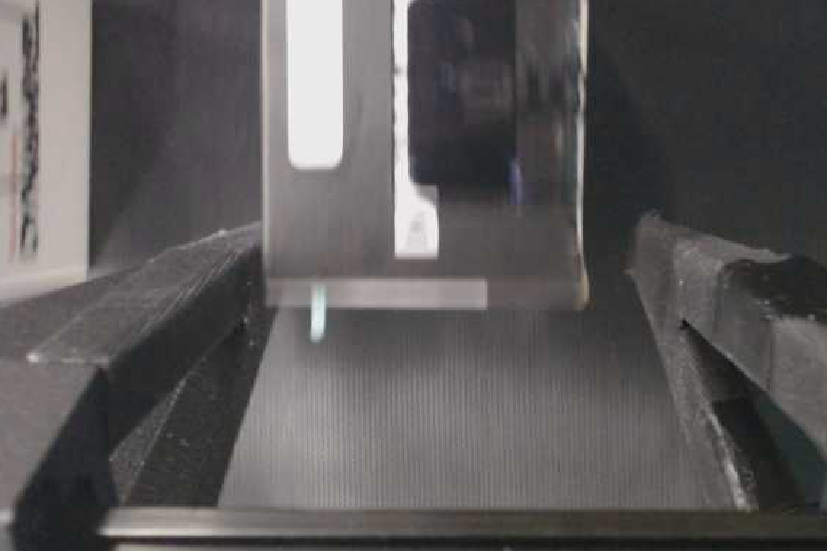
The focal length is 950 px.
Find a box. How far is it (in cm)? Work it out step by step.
Position in the image: (422, 53)
Opposite edges: (263, 93), (583, 93)
Span in the image = 583 - 263 = 320 px
True span ~ 4.6 cm
Distance = focal length * true span / span in the image = 950 * 4.6 / 320 = 13.7 cm
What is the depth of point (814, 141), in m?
0.189
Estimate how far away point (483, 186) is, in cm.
13.5
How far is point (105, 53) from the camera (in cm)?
19.4
